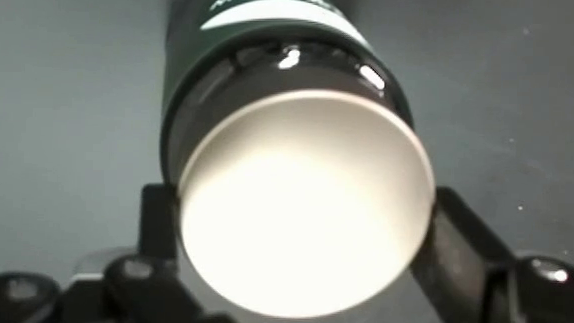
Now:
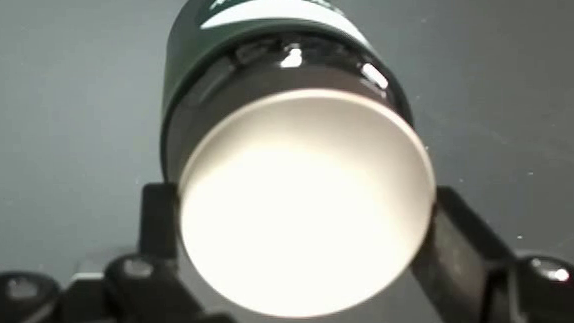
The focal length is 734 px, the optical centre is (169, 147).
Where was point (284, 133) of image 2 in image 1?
moved
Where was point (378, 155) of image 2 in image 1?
moved
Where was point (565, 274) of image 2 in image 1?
on the gripper
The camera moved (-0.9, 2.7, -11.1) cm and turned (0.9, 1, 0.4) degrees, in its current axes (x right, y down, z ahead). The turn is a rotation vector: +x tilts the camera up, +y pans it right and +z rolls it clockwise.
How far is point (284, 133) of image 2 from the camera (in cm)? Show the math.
Match in image 1: it moved, so can't triangulate
Depth ≈ 15.1 cm
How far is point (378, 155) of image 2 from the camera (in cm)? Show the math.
Match in image 1: it moved, so can't triangulate
Depth ≈ 15.3 cm
